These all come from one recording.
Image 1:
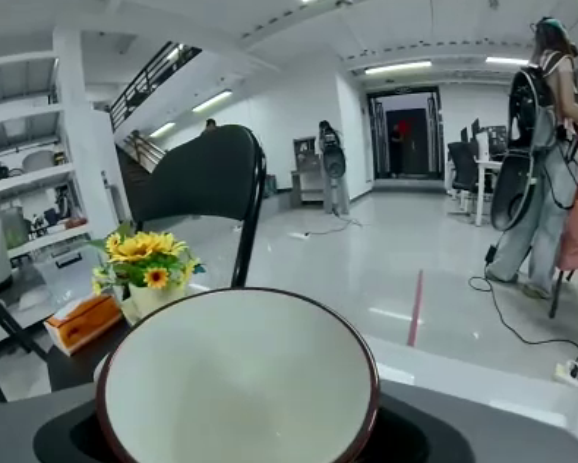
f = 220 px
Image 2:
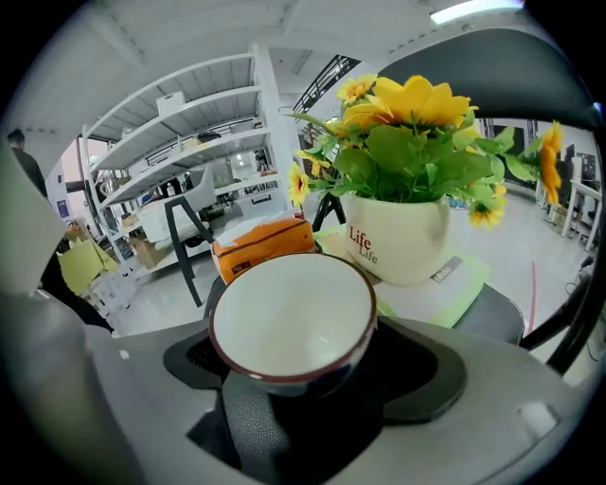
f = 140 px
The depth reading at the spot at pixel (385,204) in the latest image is 0.1 m.
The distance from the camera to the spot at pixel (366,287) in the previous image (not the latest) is 1.3 m.
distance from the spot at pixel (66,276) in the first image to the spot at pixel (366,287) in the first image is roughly 1.9 m
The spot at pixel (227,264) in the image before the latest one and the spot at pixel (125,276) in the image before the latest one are 1.6 m apart.
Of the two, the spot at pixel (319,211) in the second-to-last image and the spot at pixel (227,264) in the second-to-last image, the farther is the spot at pixel (319,211) in the second-to-last image.
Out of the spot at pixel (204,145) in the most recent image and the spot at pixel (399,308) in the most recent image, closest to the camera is the spot at pixel (399,308) in the most recent image.
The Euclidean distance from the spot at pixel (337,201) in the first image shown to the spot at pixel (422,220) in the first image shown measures 1.5 m.
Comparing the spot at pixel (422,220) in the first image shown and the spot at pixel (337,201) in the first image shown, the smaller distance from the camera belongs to the spot at pixel (422,220) in the first image shown.
